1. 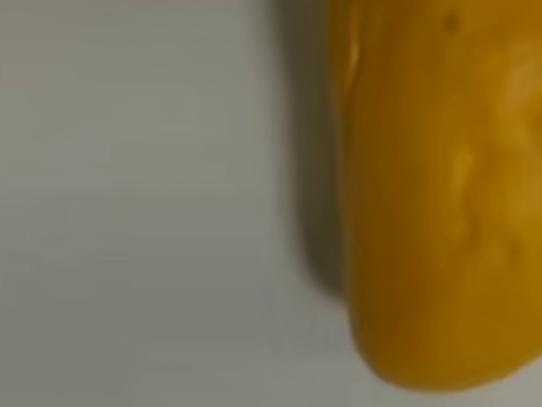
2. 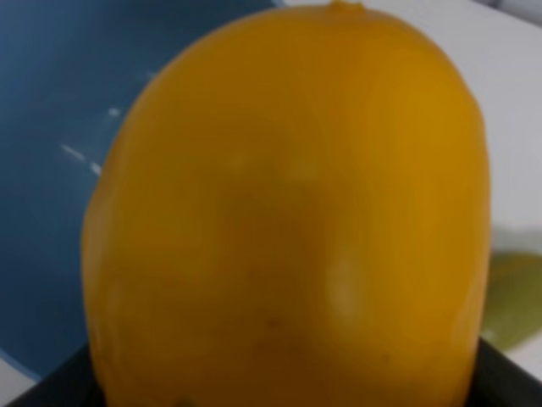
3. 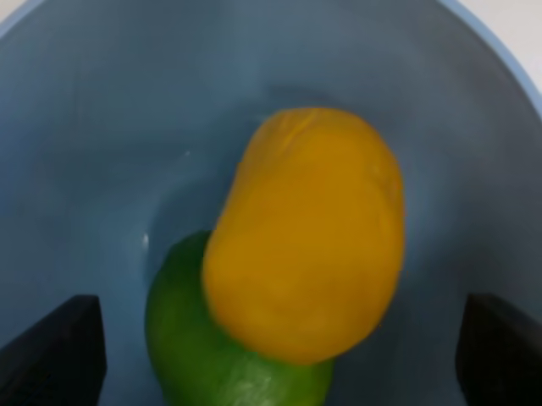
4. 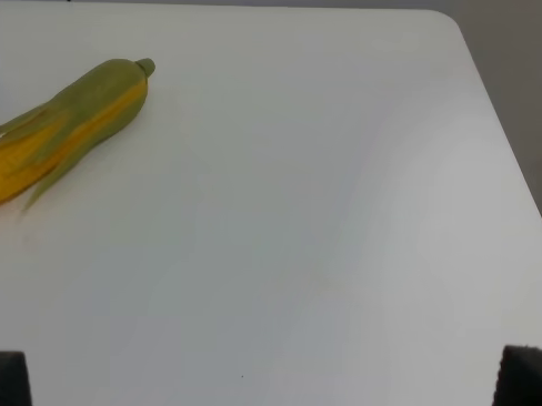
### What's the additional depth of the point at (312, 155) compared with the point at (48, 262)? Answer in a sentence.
Relative to the point at (48, 262), the point at (312, 155) is further back by 8.5 centimeters.

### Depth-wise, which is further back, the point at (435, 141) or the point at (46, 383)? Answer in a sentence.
From the camera's viewpoint, the farther of the point at (435, 141) and the point at (46, 383) is the point at (435, 141).

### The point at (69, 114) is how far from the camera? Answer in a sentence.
The picture puts the point at (69, 114) at a depth of 49.0 centimeters.

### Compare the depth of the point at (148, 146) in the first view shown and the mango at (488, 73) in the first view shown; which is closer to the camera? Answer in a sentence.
Of the point at (148, 146) in the first view shown and the mango at (488, 73) in the first view shown, the camera is closer to the mango at (488, 73) in the first view shown.

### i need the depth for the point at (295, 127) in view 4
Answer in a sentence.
The distance between the lens and the point at (295, 127) in view 4 is 56.2 centimeters.

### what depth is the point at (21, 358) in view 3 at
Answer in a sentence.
The distance from the camera to the point at (21, 358) in view 3 comes out to 8.9 centimeters.

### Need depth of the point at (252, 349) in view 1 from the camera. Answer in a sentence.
The depth of the point at (252, 349) in view 1 is 27.7 centimeters.

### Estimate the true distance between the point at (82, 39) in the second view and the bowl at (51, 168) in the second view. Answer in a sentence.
The distance of the point at (82, 39) in the second view from the bowl at (51, 168) in the second view is about 7.8 centimeters.

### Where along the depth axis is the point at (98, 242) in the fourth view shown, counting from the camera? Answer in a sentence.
Along the camera's viewing axis, the point at (98, 242) in the fourth view shown is 47.1 centimeters out.

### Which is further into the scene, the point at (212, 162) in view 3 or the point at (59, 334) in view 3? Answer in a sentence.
Comparing the point at (59, 334) in view 3 and the point at (212, 162) in view 3, the more distant object is the point at (212, 162) in view 3.

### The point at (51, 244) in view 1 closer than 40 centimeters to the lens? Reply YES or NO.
YES

